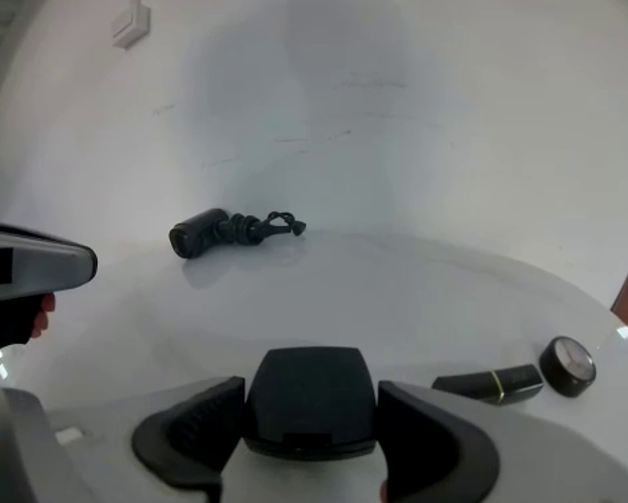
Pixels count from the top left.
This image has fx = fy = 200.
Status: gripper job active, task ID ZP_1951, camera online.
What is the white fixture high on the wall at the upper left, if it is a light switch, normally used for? Turning lights on and off.
Length of the straight line joining the black rounded-square compact case at (311, 397) and point (430, 230) (centimetres)? Roughly is fine. 40 cm or so.
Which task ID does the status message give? ZP_1951
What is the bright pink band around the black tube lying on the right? The band is gold, not pink.
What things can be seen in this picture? A folded black device with a cord, a black rounded-square case, a black tube, a small round black item, gripper parts and a white table.
How long would a straight line from point (429, 260) to point (238, 307) be (centimetres)? Roughly is fine. Looks like 26 cm.
does the black rounded-square compact case at (311, 397) exceed 4 cm in distance from the camera Yes
